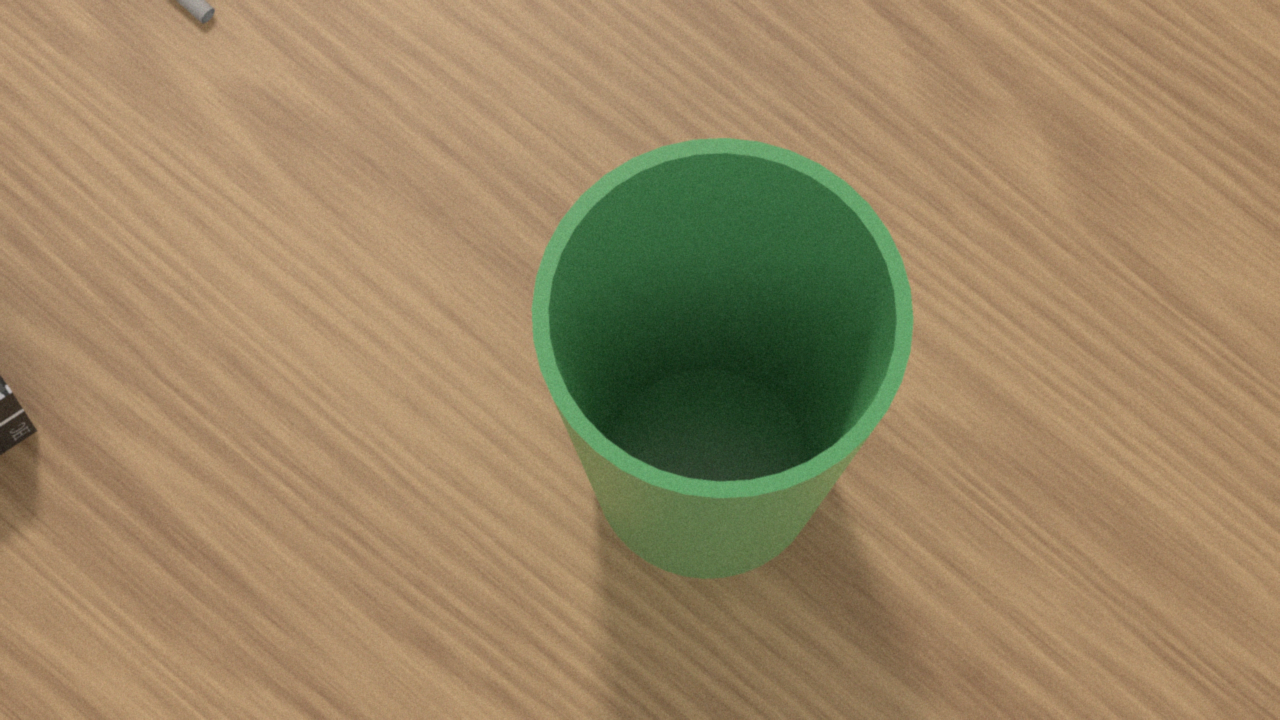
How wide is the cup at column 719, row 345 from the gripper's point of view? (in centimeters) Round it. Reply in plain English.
Around 7 cm across.
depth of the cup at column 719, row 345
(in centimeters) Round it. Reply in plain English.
Looks like 59 cm.
